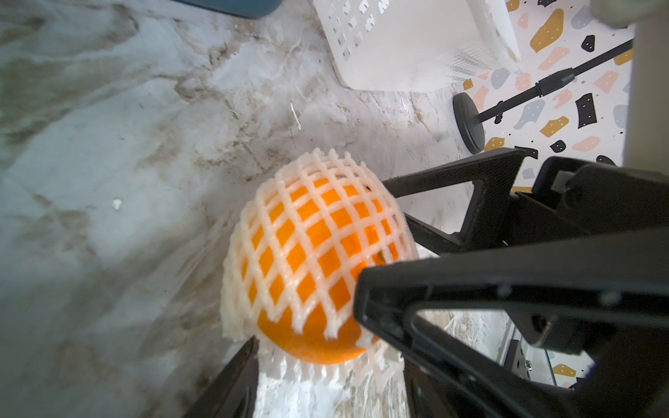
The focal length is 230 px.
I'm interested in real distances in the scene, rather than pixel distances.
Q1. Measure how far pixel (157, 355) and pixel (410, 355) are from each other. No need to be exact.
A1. That's roughly 89 millimetres.

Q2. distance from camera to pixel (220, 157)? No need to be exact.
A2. Looks like 116 millimetres.

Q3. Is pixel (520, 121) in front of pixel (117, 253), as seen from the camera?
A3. no

